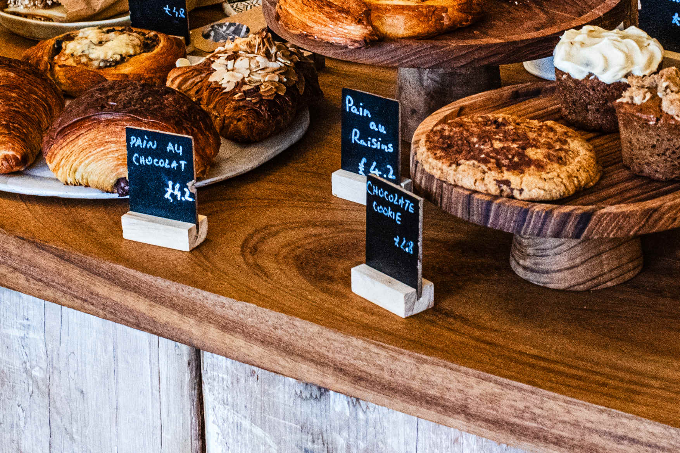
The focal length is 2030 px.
> What's the camera's distance to the wooden cake stand seen at (454, 48)?
Options: 5 feet | 3 feet
5 feet
> Please tell me the depth of the white ceramic plate as seen from the camera.
Options: 3 feet | 2 feet | 5 feet
5 feet
> Estimate the distance that separates the wooden cake stand seen at (454, 48) and the white ceramic plate seen at (58, 190). No need to be exact.
1 foot
> Need depth of the pain aux raisins pastry seen at (375, 5) from the camera. No need to be exact.
5 feet
> In this picture, how far from the camera is the spot at pixel (159, 260)?
Options: 8 feet | 12 feet | 5 feet | 17 feet
5 feet
